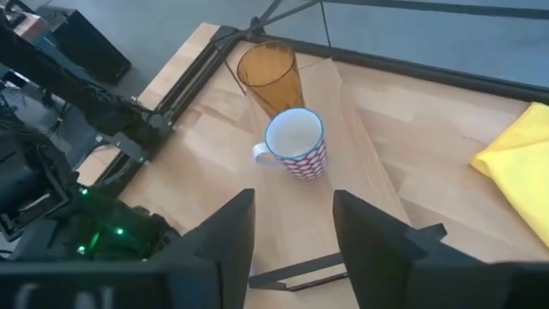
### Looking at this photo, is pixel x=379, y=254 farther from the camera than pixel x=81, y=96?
no

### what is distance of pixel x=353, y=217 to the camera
8.6 cm

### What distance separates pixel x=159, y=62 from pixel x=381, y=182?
238.2 cm

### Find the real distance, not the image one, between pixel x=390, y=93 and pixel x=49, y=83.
60.8 cm

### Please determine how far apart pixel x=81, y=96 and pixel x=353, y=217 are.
58.0 cm

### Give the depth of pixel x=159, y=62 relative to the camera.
237.0 cm

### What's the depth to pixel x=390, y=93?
55.5 cm

